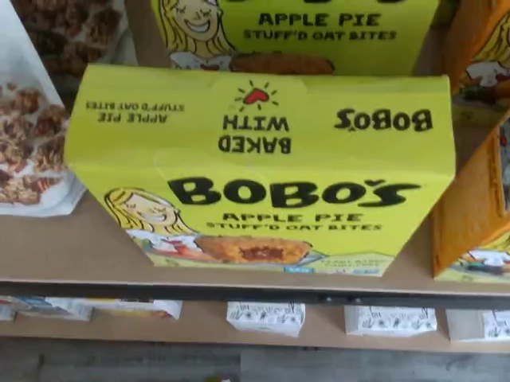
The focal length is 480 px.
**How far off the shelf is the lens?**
The camera is at 32.4 cm.

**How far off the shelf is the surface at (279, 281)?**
Its height is 0.0 cm.

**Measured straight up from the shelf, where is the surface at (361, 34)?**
Its height is 9.1 cm.

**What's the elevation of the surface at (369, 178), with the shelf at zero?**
It's 14.4 cm up.

